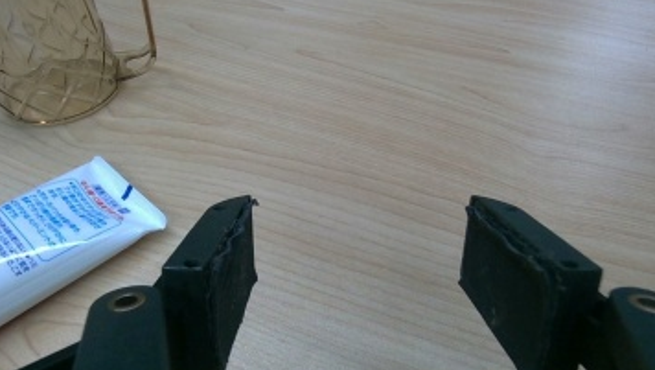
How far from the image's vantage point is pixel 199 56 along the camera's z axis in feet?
0.918

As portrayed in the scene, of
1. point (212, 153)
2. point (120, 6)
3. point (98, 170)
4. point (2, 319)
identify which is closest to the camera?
point (2, 319)

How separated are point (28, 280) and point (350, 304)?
12.3 cm

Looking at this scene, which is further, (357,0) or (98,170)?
(357,0)

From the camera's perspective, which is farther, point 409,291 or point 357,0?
point 357,0

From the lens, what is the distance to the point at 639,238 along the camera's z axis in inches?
7.32

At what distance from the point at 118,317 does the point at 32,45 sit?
0.214 m

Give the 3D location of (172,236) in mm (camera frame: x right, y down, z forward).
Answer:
(-71, 24, 181)

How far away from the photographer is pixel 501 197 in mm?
201

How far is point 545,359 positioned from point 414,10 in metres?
0.314

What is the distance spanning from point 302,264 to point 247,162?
6.9 centimetres

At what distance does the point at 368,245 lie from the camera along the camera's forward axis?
0.181m

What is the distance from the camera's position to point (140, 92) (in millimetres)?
252

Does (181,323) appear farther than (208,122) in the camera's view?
No

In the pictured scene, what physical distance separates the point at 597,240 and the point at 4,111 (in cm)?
33.0

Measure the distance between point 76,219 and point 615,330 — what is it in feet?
0.601

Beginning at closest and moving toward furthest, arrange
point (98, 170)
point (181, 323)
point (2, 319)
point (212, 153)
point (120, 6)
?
point (181, 323) < point (2, 319) < point (98, 170) < point (212, 153) < point (120, 6)

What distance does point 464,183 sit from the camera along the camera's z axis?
0.206 metres

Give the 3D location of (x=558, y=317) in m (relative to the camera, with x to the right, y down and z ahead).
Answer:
(0.040, 0.023, 0.069)

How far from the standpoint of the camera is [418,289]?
0.546ft

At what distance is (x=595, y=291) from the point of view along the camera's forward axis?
2.67 inches

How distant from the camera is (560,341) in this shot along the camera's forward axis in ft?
0.231

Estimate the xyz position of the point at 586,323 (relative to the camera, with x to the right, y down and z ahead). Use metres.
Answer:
(0.045, 0.024, 0.069)
